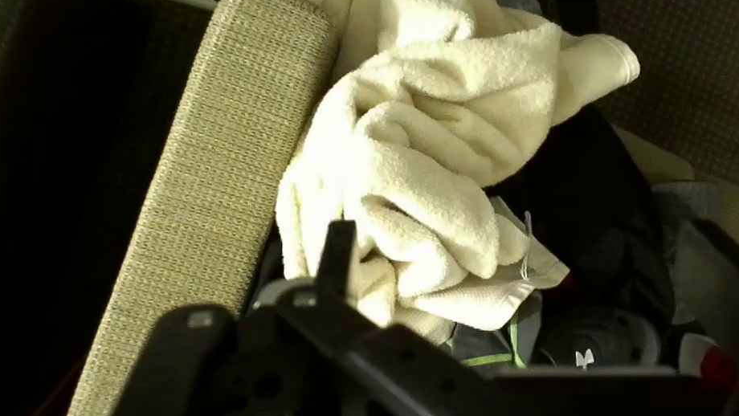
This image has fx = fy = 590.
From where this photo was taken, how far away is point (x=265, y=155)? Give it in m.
Around 0.502 metres
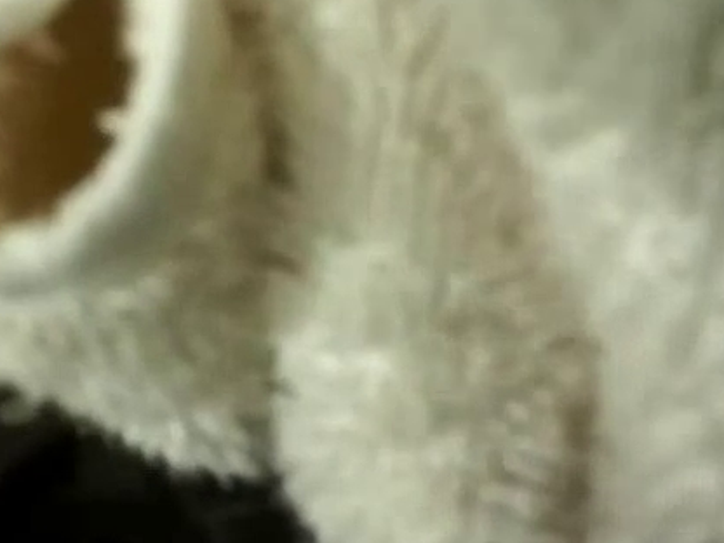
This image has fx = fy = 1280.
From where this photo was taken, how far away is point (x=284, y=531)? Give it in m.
Around 0.103 metres
